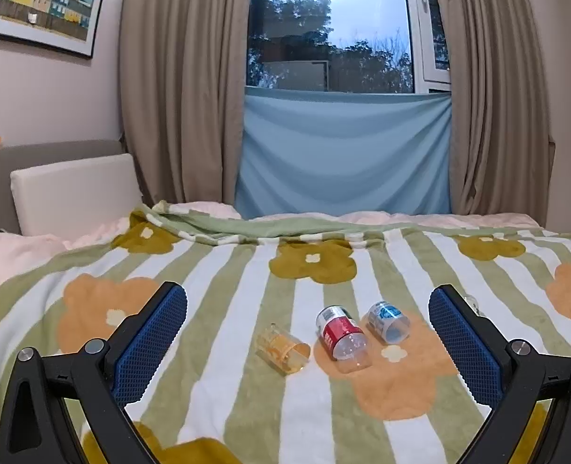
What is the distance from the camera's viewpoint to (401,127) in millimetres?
1259

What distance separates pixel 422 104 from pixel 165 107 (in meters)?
1.216

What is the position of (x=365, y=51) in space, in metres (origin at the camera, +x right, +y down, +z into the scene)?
(0.387, -0.885, 1.195)

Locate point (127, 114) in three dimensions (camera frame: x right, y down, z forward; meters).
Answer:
(-0.745, -0.519, 1.119)

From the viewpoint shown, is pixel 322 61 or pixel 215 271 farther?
pixel 322 61

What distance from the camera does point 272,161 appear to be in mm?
1346

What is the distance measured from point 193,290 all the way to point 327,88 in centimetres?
111.8

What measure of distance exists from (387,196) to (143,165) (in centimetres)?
117.0

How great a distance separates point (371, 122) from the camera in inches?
49.70

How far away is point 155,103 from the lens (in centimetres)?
112.0

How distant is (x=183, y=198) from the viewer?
1224 mm

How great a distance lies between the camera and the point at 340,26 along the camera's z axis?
45.80 inches

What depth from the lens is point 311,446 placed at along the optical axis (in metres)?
0.289

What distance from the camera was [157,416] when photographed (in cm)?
31.8

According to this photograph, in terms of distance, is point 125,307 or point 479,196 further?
point 479,196

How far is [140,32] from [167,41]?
181 millimetres

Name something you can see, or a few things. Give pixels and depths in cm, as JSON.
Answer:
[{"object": "flowered blanket", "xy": [262, 431], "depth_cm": 31.2}, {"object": "red-labelled cup", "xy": [343, 340], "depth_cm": 43.9}, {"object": "white cushion", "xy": [74, 192], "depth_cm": 81.2}, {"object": "orange-printed cup", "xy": [282, 348], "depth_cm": 43.7}, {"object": "blue-labelled cup", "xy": [388, 321], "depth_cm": 47.6}, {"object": "blue cloth", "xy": [342, 154], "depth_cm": 132.1}]

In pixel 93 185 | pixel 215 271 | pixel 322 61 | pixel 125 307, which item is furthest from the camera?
pixel 322 61
